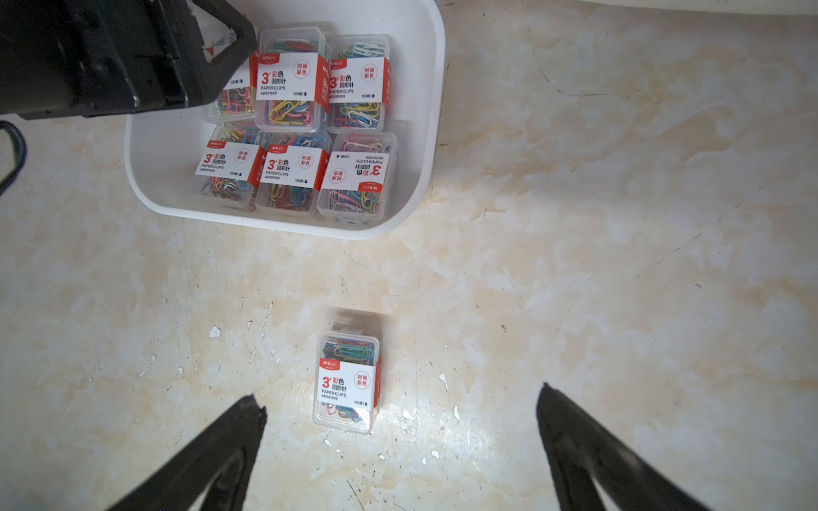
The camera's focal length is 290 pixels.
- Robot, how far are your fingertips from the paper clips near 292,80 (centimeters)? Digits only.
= 22.7
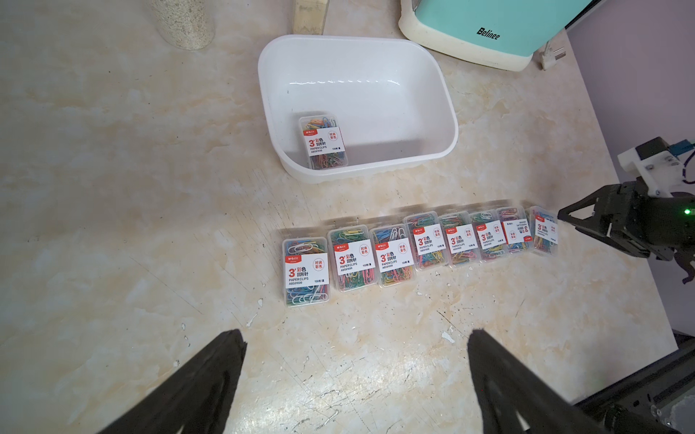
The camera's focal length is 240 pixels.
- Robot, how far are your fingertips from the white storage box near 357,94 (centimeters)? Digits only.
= 34.0
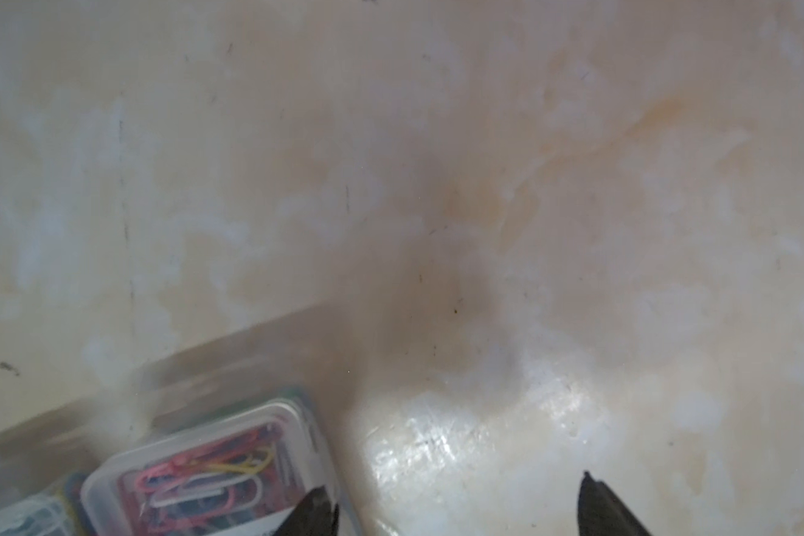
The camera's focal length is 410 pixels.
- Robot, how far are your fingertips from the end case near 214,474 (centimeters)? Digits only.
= 6.0
